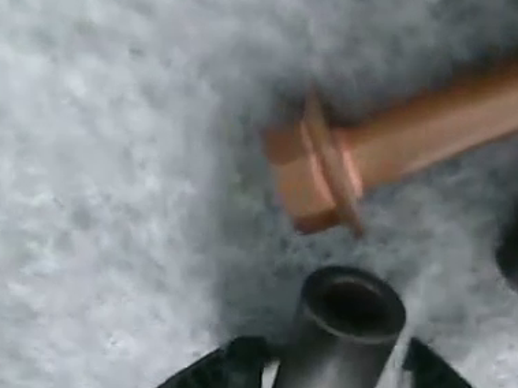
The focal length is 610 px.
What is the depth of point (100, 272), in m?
0.106
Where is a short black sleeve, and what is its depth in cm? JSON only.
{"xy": [332, 366], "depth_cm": 10.0}
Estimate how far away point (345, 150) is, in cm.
8.0
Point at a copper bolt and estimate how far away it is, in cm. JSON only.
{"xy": [473, 107], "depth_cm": 8.0}
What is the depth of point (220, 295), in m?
0.111
